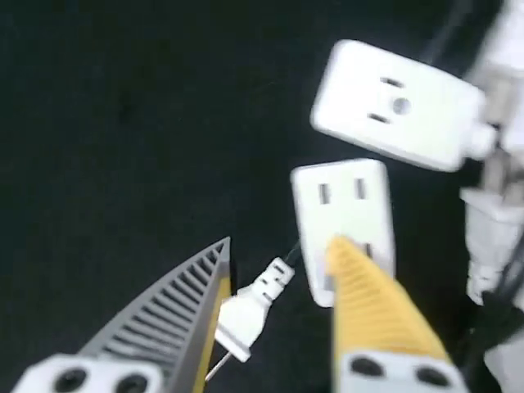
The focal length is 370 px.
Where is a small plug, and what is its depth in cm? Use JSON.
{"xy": [239, 322], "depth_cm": 14.4}
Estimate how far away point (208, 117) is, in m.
0.151
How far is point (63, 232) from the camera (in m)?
0.162
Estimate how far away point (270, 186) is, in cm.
14.8
